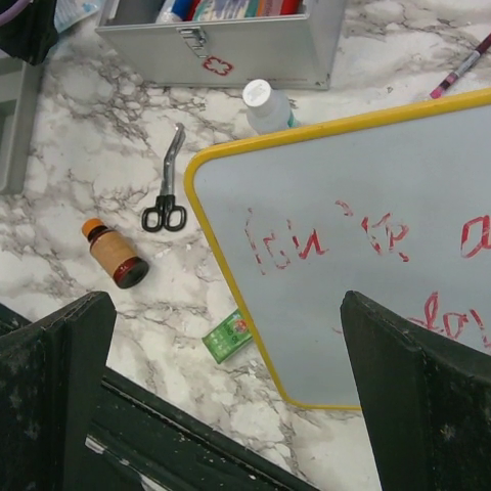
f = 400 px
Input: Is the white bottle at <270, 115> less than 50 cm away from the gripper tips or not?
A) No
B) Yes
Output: B
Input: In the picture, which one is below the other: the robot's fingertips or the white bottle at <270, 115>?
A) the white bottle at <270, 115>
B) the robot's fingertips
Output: B
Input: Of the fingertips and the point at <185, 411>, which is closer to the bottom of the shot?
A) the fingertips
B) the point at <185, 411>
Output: B
